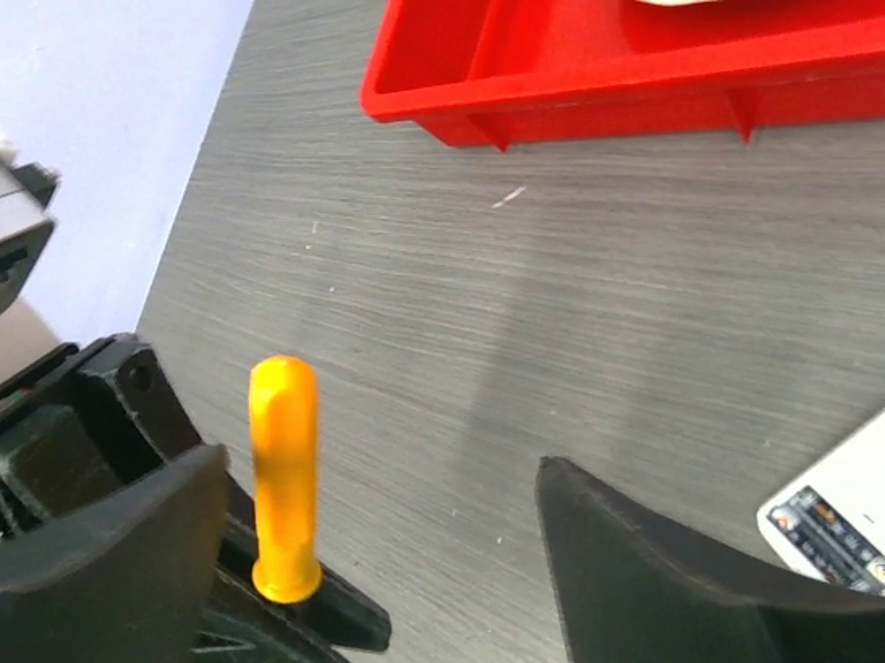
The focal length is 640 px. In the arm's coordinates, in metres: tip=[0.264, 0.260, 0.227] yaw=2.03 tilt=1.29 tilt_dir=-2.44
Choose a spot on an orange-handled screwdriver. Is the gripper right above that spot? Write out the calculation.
Orange-handled screwdriver: pixel (283, 384)
Spot straight below the gripper: (672, 534)
Error right in the image: about -0.005 m
Error up in the image: about 0.014 m
Image right, in the arm's axes = (cos(yaw), sin(yaw)) = (cos(2.03), sin(2.03)) = (-0.443, 0.896)
Image up, in the arm's axes = (-sin(yaw), cos(yaw)) = (-0.896, -0.443)
Move = error right * image right + error up * image up = -0.005 * (-0.443, 0.896) + 0.014 * (-0.896, -0.443) = (-0.010, -0.011) m
Target = tip + move = (0.264, 0.260) + (-0.010, -0.011) = (0.254, 0.249) m
Length of the move = sqrt((-0.010)^2 + (-0.011)^2) = 0.015 m
Lined up (within 0.02 m)? 0.015 < 0.02, so yes
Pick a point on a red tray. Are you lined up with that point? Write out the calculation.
Red tray: pixel (442, 68)
Spot straight below the gripper: (672, 534)
Error right in the image: about -0.092 m
Error up in the image: about 0.305 m
Image right, in the arm's axes = (cos(yaw), sin(yaw)) = (cos(2.03), sin(2.03)) = (-0.443, 0.896)
Image up, in the arm's axes = (-sin(yaw), cos(yaw)) = (-0.896, -0.443)
Move = error right * image right + error up * image up = -0.092 * (-0.443, 0.896) + 0.305 * (-0.896, -0.443) = (-0.233, -0.218) m
Target = tip + move = (0.264, 0.260) + (-0.233, -0.218) = (0.031, 0.042) m
Length of the move = sqrt((-0.233)^2 + (-0.218)^2) = 0.319 m
Lined up (within 0.02 m)? 0.319 >= 0.02, so no
